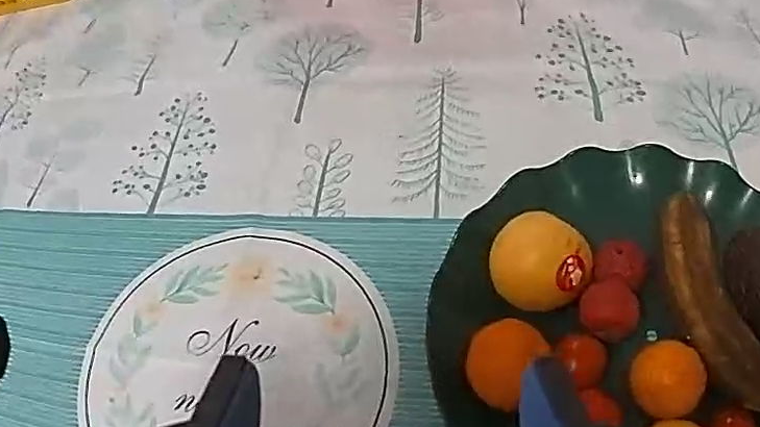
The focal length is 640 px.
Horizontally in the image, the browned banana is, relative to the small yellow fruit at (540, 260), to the right.
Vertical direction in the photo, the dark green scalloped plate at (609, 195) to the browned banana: down.
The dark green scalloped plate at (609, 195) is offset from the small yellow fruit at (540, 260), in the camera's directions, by 6.0 centimetres to the right, 3.5 centimetres up and 6.1 centimetres forward.
